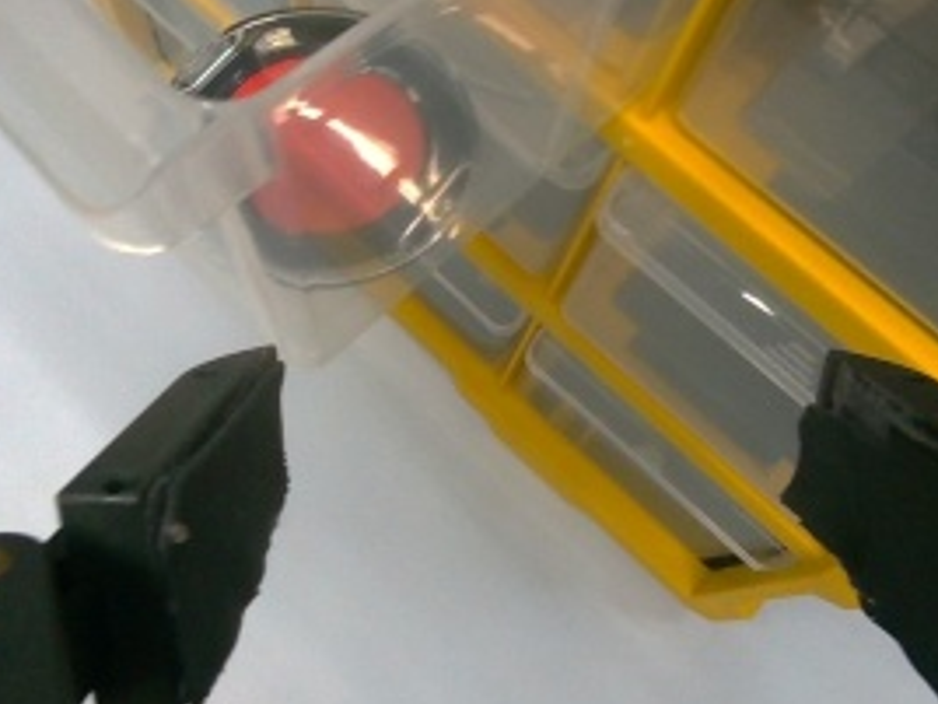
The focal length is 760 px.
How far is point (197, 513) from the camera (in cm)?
7.4
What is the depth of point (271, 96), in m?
0.07
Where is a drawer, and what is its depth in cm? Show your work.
Pixel: (579, 404)
Endpoints: (526, 354), (761, 570)
Size in pixels = √((761 - 526)² + (570 - 354)²) = 319 px
Actual size ≈ 11.0 cm
Distance = focal length · actual size / size in pixels = 760 · 11.0 / 319 = 26.2 cm
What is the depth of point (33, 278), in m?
0.36
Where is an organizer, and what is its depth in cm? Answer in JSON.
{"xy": [796, 148], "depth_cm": 15.2}
